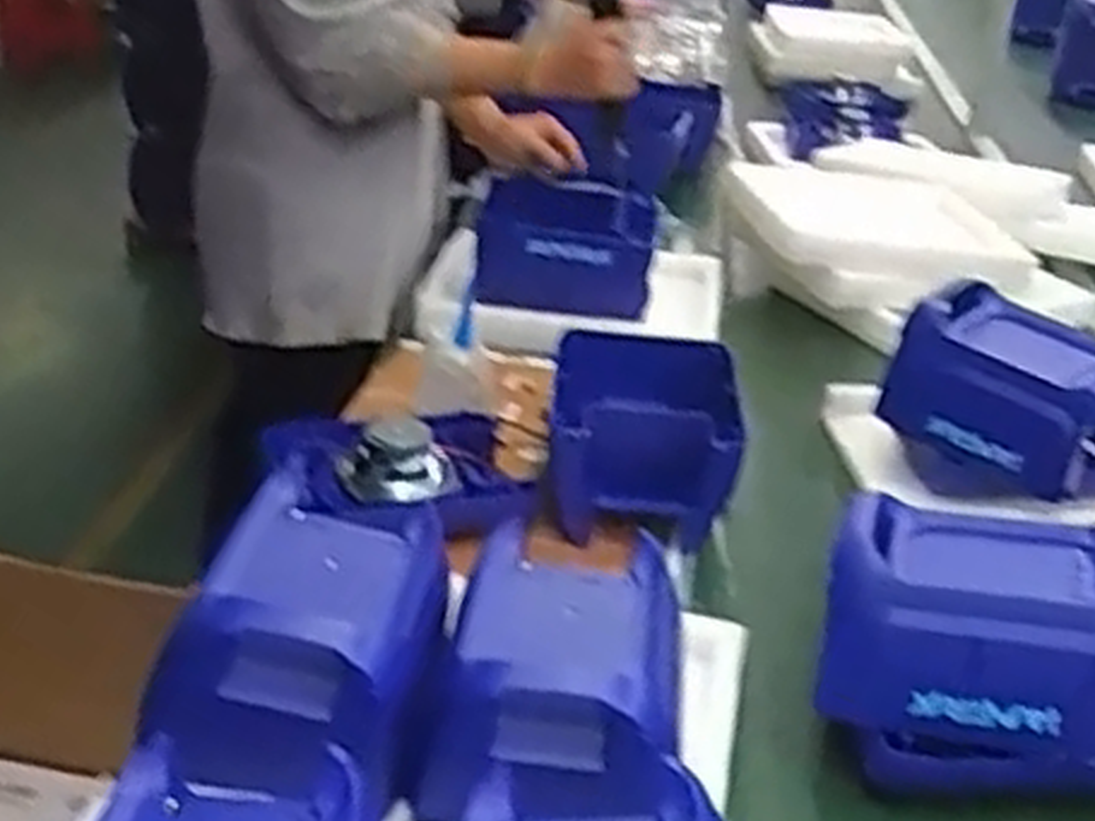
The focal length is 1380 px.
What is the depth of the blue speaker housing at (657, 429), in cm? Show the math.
Edges: (683, 339), (685, 555)
Physical size ≈ 20.0 cm
Size in the image = √((685 − 683)² + (555 − 339)²) = 216 px
Distance = focal length × physical size / size in the image = 1380 × 20.0 / 216 = 127.8 cm
